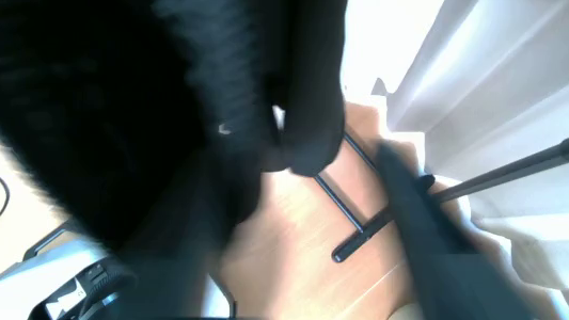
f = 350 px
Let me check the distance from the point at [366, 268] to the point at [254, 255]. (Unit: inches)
13.4 in.
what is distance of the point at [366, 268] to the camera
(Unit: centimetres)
104.7 cm.
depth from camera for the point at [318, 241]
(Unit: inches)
41.9 in.
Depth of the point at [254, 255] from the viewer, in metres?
1.047 m.
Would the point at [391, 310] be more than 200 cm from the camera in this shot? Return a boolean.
False
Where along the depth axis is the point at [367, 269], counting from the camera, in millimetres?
1047 mm.
